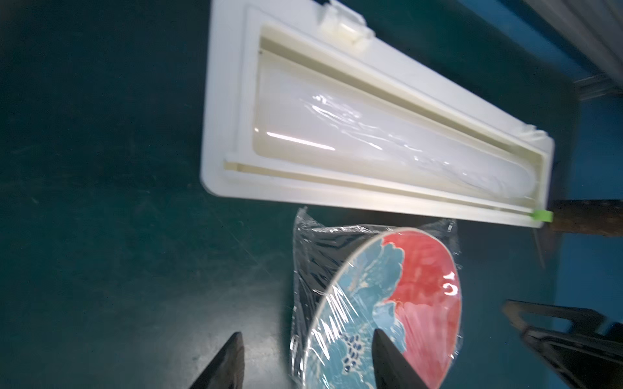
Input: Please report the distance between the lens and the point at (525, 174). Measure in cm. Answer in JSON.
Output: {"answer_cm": 22.2}
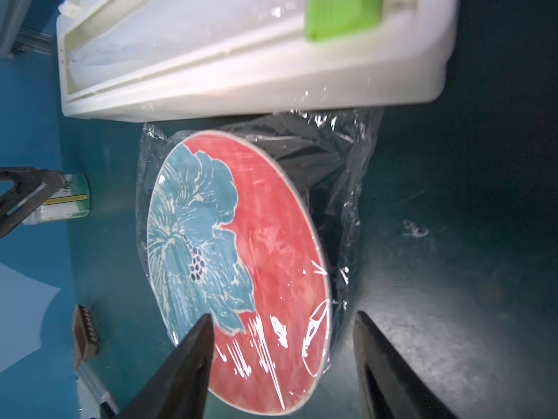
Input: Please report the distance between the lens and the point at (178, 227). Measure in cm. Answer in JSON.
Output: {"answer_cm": 23.0}
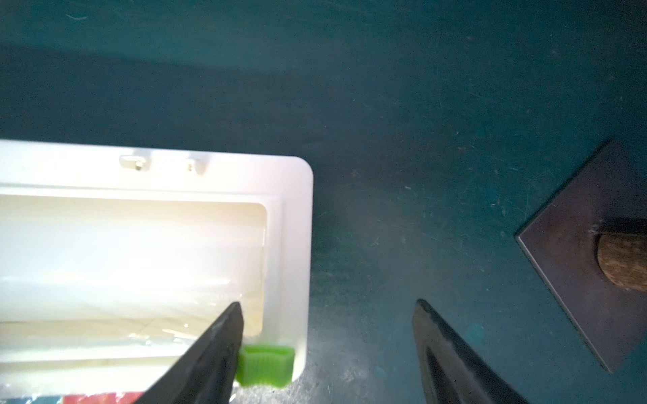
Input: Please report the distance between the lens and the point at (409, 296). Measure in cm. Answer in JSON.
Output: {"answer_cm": 18.7}
